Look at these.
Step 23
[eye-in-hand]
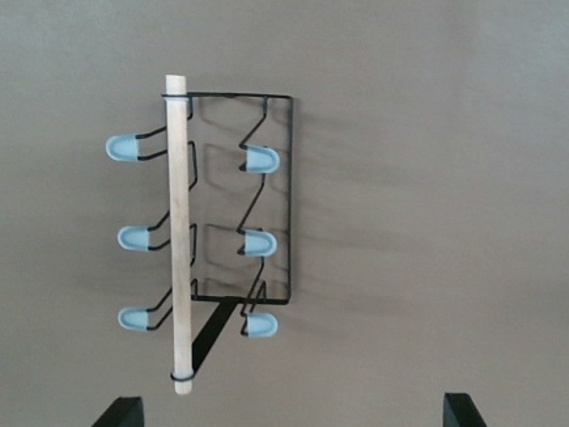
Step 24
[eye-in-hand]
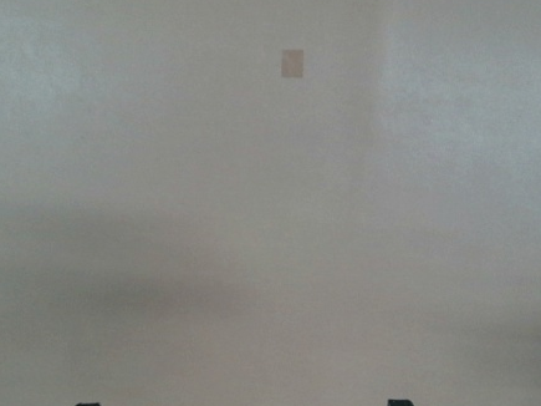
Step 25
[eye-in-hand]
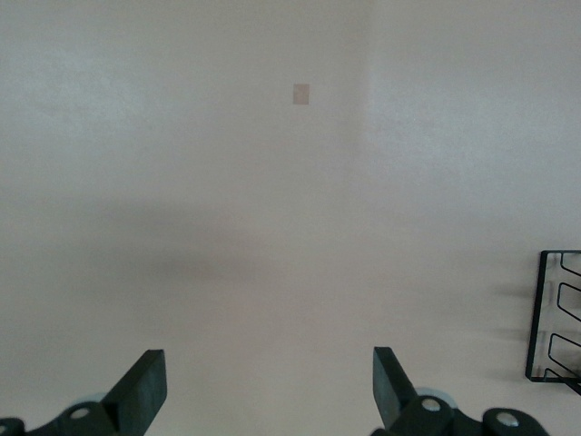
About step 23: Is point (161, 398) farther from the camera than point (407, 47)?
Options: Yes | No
Yes
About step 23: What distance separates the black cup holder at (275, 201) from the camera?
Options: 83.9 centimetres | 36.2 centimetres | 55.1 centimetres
55.1 centimetres
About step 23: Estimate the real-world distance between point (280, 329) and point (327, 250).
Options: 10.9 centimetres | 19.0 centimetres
10.9 centimetres
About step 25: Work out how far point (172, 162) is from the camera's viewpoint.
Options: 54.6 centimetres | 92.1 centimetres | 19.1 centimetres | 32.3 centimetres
54.6 centimetres
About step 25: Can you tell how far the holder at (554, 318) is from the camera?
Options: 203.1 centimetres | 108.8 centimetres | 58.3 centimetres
58.3 centimetres
